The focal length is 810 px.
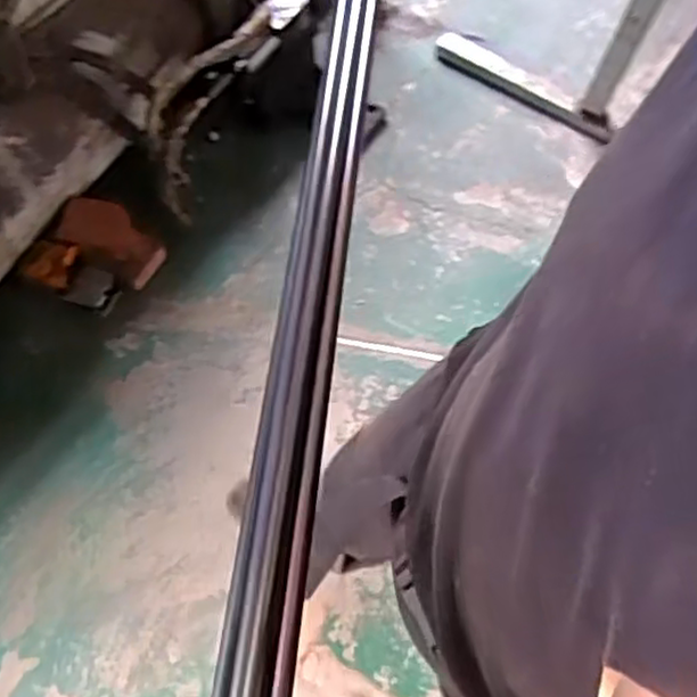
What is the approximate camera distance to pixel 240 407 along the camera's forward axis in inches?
62.61

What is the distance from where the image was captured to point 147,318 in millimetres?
1658

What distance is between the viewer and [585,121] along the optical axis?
1822 mm

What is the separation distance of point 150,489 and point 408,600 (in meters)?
1.155

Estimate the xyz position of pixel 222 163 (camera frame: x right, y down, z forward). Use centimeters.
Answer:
(-28.4, -41.6, 182.8)

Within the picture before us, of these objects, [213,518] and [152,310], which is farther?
[152,310]

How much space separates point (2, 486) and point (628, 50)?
1.495 meters

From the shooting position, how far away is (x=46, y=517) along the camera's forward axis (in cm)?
150.1

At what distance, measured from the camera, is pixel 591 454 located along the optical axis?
0.275 meters

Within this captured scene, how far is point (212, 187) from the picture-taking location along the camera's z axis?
1.847m

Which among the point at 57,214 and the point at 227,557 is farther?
the point at 57,214

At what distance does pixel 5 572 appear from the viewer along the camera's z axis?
4.823 ft

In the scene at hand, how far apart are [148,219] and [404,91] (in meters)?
0.683

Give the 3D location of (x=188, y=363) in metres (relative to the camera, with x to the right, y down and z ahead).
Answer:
(-0.321, 0.031, 1.617)

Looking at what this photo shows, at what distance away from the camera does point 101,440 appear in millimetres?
1528

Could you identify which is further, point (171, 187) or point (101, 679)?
point (171, 187)

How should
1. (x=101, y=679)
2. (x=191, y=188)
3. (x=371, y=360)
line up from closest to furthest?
(x=101, y=679) < (x=371, y=360) < (x=191, y=188)

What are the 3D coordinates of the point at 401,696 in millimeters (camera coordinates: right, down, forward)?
(89, 588, 1355)

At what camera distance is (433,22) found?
201.4 centimetres

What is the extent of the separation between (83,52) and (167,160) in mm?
258

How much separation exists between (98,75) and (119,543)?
0.925 meters

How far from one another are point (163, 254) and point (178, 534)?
1.927 ft

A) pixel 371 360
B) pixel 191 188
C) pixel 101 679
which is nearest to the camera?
pixel 101 679
